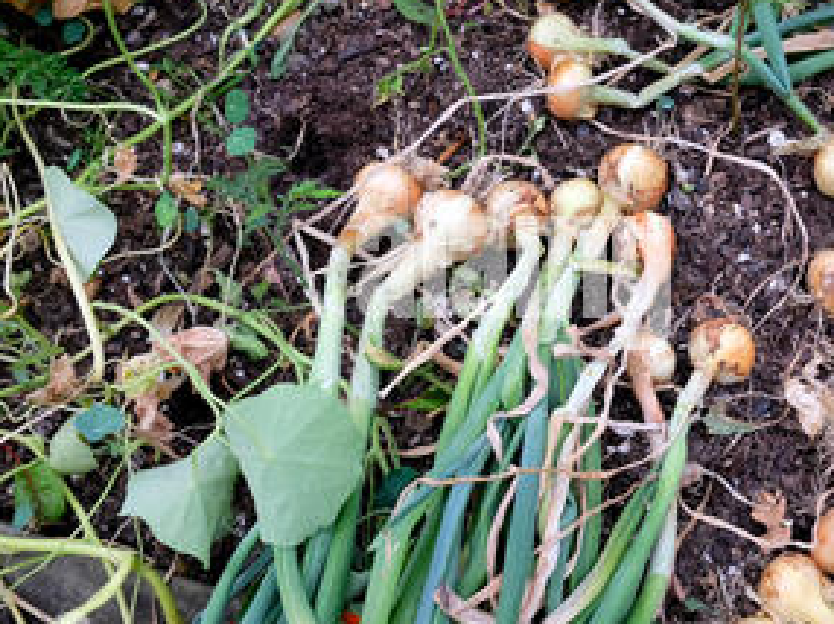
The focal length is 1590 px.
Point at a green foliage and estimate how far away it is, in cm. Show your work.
Position in the image: (293, 459)
Edges: (281, 386), (307, 537)
Size in pixels = √((307 - 281)² + (537 - 386)²) = 153 px
True size ≈ 9.8 cm
Depth = focal length · true size / size in pixels = 1590 · 9.8 / 153 = 101.8 cm
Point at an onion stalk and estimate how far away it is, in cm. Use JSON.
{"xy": [625, 581], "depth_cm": 101.2}
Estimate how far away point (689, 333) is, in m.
1.137
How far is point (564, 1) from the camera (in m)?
1.216
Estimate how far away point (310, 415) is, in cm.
101.6
